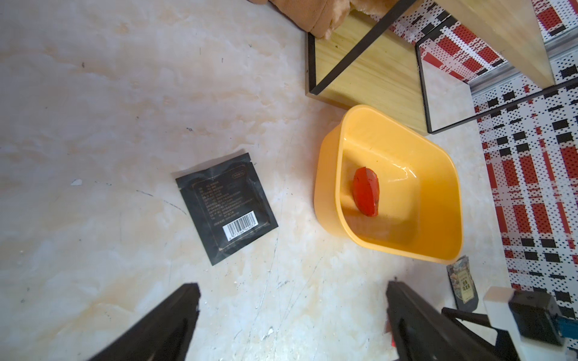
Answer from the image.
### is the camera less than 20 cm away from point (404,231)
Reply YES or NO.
NO

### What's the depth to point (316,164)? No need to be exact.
Roughly 28 cm.

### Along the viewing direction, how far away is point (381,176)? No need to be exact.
Depth: 34 cm.

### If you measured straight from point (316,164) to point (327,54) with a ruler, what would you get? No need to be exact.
Roughly 17 cm in a straight line.

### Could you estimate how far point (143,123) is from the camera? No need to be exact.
It's roughly 20 cm from the lens.

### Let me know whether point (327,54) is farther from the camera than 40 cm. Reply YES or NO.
NO

